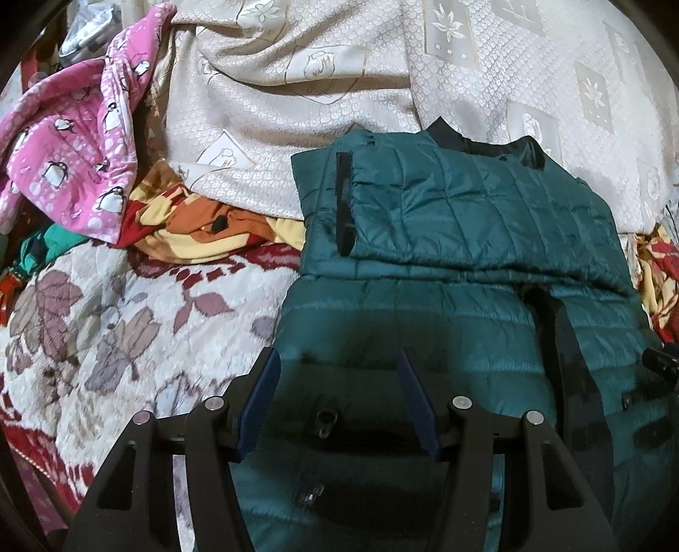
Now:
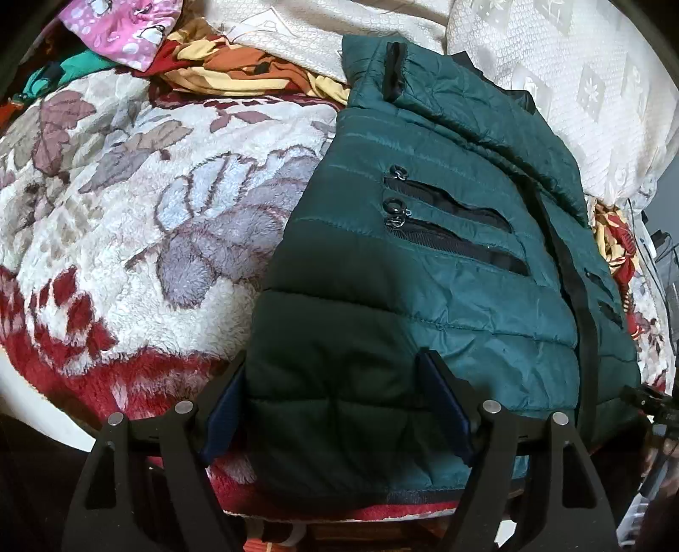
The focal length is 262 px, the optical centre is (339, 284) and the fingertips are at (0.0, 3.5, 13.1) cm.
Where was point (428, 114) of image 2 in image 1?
[396, 261]
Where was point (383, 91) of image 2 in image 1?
[337, 239]
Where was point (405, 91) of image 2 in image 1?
[358, 239]
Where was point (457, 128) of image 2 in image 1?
[440, 264]
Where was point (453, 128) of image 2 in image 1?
[435, 264]
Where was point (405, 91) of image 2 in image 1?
[357, 238]
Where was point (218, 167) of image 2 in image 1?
[172, 398]
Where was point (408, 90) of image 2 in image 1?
[361, 236]
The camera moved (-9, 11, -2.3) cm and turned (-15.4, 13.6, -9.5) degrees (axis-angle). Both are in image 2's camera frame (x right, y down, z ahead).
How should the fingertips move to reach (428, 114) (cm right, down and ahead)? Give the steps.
In image 1: (396, 261)
Lens distortion: too large to triangulate
Estimated depth ≈ 22.3 cm
Right of the camera ≈ 9.5 cm
Down from the camera ≈ -18.0 cm
Offset = (right, down, depth) - fingertips = (9.5, -18.0, 22.3) - (0.0, 3.5, 13.1) = (9.5, -21.5, 9.2) cm
Between the fingers? no
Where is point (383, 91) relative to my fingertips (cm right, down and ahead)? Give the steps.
In image 1: (337, 239)
Lens distortion: too large to triangulate
Estimated depth ≈ 22.4 cm
Right of the camera ≈ 4.8 cm
Down from the camera ≈ -21.0 cm
Offset = (right, down, depth) - fingertips = (4.8, -21.0, 22.4) - (0.0, 3.5, 13.1) = (4.8, -24.5, 9.3) cm
Between the fingers? no
